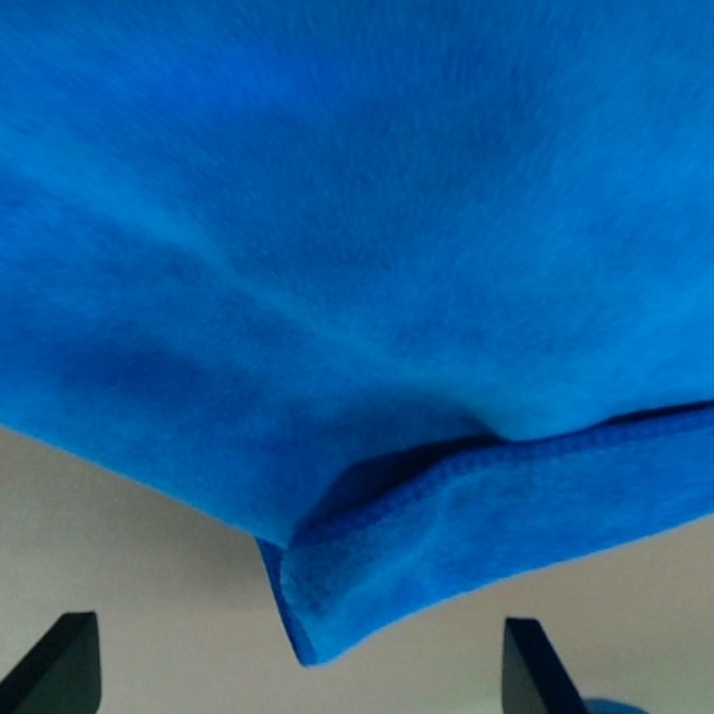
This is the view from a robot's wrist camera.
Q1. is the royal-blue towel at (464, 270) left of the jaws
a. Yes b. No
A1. b

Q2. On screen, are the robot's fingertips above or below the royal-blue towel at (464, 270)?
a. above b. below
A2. b

